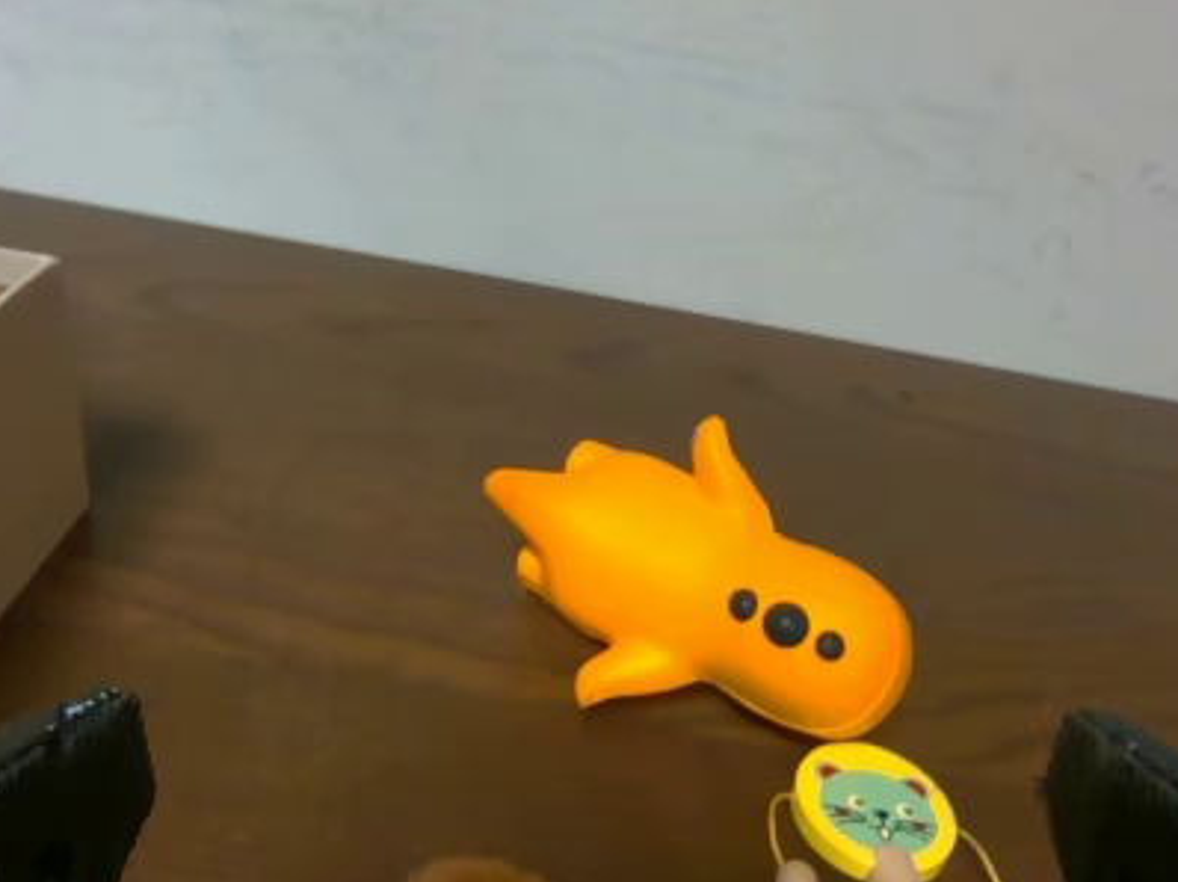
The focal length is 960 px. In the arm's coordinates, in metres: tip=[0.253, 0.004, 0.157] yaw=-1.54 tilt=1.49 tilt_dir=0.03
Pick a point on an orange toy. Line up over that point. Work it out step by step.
Orange toy: at (726, 605)
Going straight down, the gripper lands: below the image
Error right in the image ~ 0.054 m
Error up in the image ~ 0.171 m
Image right, in the arm's axes = (cos(yaw), sin(yaw)) = (cos(-1.54), sin(-1.54)) = (0.031, -1.000)
Image up, in the arm's axes = (-sin(yaw), cos(yaw)) = (1.000, 0.031)
Move = error right * image right + error up * image up = 0.054 * (0.031, -1.000) + 0.171 * (1.000, 0.031) = (0.173, -0.049) m
Target = tip + move = (0.253, 0.004) + (0.173, -0.049) = (0.426, -0.045) m
Distance to move = sqrt(0.173**2 + (-0.049)**2) = 0.180 m
Already lined up (within 0.02 m)? 0.180 >= 0.02, so no
